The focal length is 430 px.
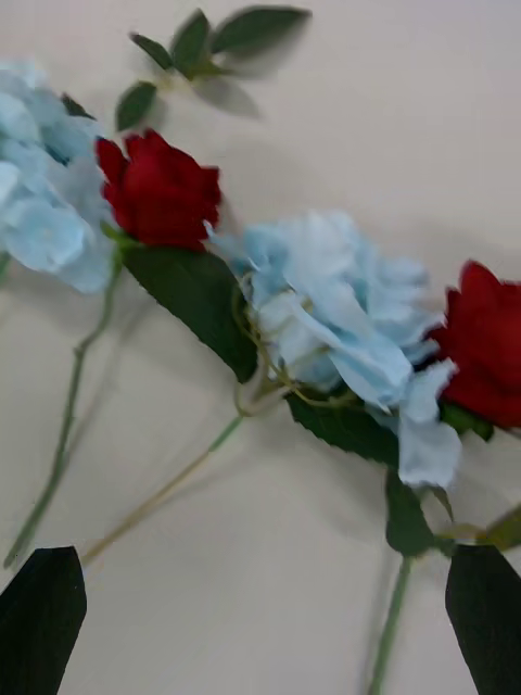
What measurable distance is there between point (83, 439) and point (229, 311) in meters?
0.151

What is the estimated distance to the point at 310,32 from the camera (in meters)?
0.306

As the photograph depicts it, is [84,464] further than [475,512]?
Yes

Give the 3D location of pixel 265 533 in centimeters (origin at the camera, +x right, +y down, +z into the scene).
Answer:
(0.6, 11.1, 25.6)

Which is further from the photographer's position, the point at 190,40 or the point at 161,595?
the point at 190,40

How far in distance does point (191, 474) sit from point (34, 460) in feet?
0.423

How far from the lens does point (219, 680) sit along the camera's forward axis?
24.9 cm

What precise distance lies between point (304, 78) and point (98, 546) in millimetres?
357

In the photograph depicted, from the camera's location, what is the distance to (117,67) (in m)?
0.357

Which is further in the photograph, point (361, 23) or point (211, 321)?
point (361, 23)

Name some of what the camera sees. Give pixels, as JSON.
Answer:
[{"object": "blue flower", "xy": [338, 316]}]

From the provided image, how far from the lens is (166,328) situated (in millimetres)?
300

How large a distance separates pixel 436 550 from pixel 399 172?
0.736 feet

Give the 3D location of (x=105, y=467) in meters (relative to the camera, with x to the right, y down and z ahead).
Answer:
(-0.104, 0.083, 0.296)

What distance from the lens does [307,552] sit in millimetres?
247

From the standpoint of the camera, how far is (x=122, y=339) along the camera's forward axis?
1.015ft

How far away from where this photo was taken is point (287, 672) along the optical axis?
0.239 m

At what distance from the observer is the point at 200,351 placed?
0.949 feet
